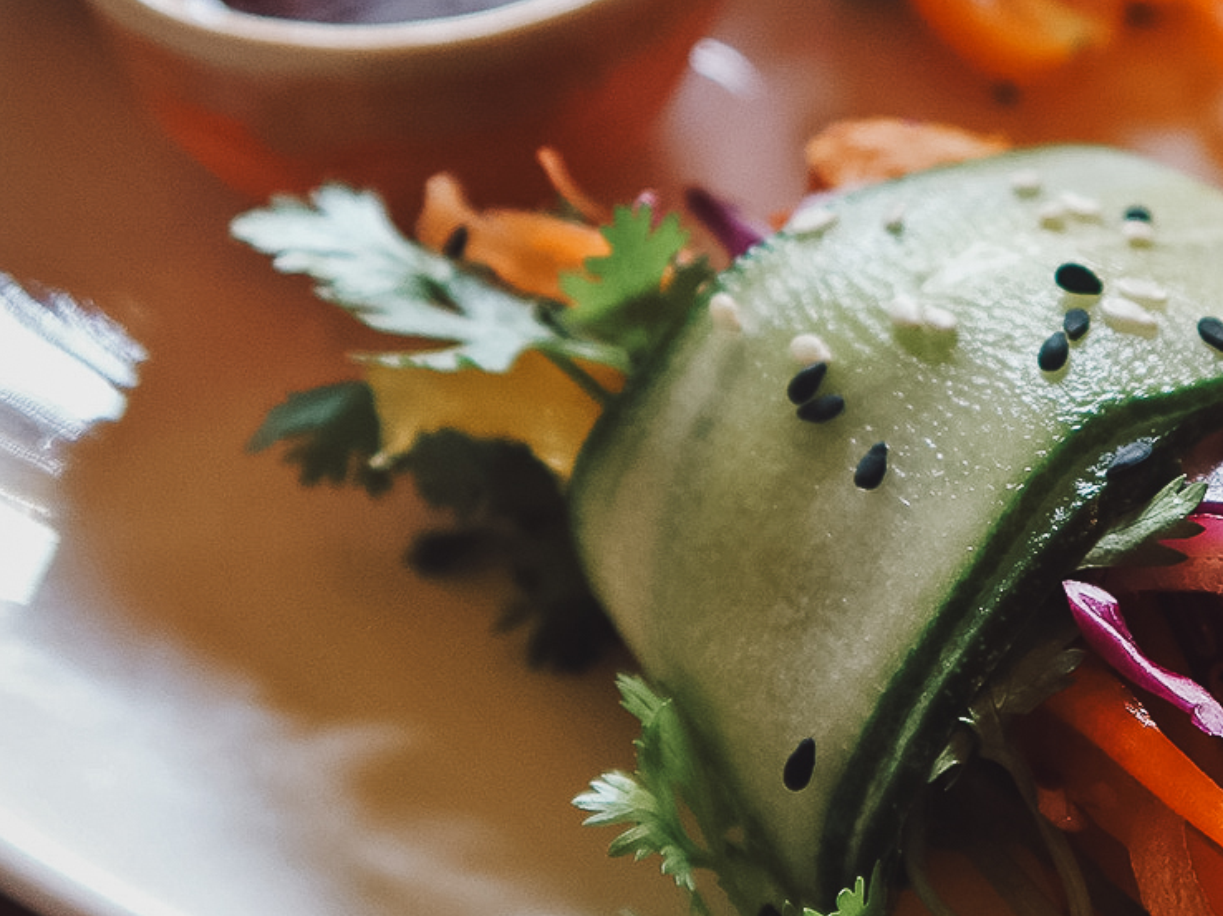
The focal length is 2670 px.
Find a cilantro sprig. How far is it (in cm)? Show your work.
Pixel: (476, 338)
Opposite edges: (347, 188), (600, 646)
Apparent span = √((600 - 347)² + (646 - 188)²) = 523 px
Actual span ≈ 4.6 cm
Depth = focal length × actual span / apparent span = 2670 × 4.6 / 523 = 23.5 cm
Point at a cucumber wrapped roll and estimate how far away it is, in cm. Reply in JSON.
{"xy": [930, 458], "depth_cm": 21.2}
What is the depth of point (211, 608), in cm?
24.0
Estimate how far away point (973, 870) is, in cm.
20.8
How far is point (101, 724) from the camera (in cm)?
22.7
